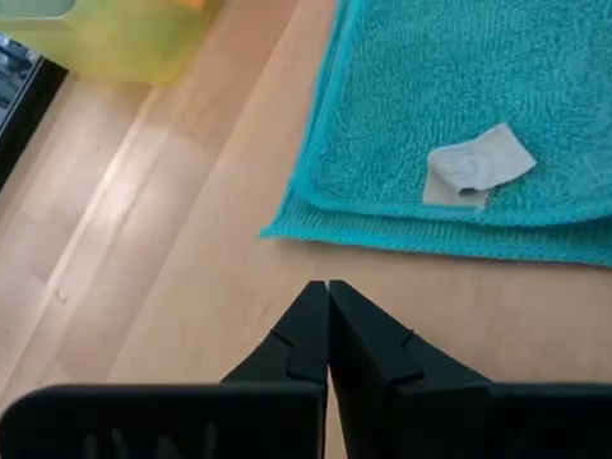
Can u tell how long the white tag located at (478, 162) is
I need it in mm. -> Roughly 33 mm.
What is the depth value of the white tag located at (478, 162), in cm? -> The white tag located at (478, 162) sits about 12.9 cm away.
